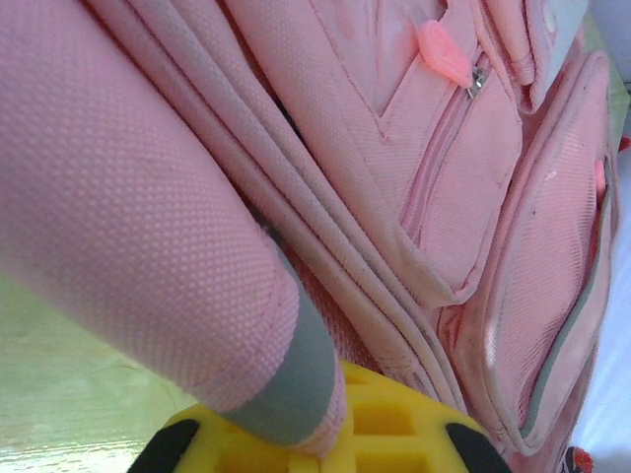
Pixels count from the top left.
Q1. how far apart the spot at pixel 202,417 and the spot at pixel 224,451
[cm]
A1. 0.9

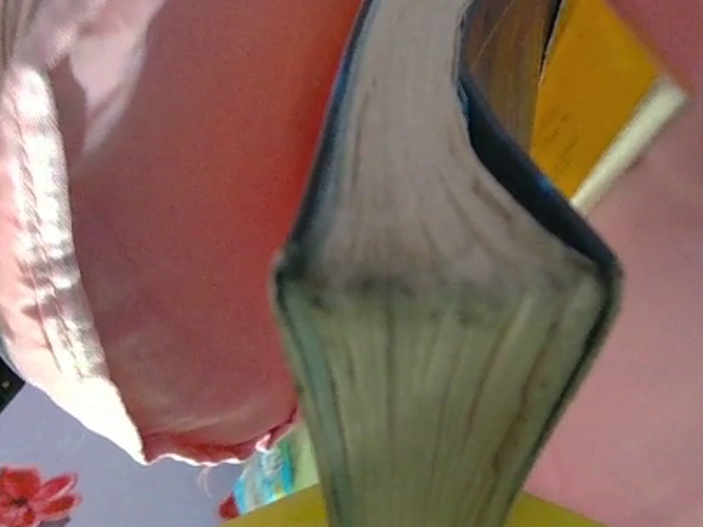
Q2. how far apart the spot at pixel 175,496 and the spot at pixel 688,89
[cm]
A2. 74.4

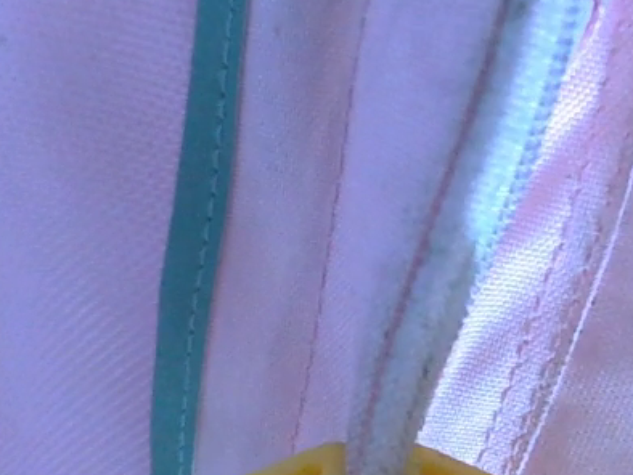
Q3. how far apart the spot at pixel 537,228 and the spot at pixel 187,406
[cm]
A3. 8.1

